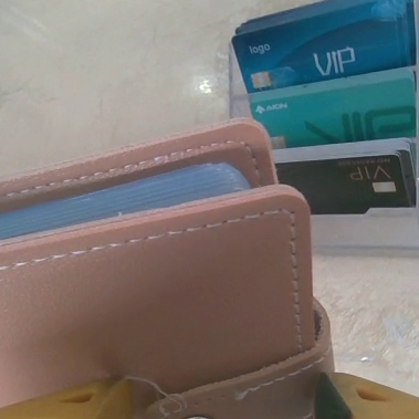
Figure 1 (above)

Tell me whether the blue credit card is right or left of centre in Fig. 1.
right
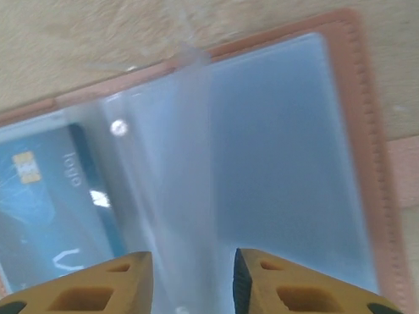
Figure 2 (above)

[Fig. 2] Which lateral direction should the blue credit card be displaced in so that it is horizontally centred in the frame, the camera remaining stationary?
right
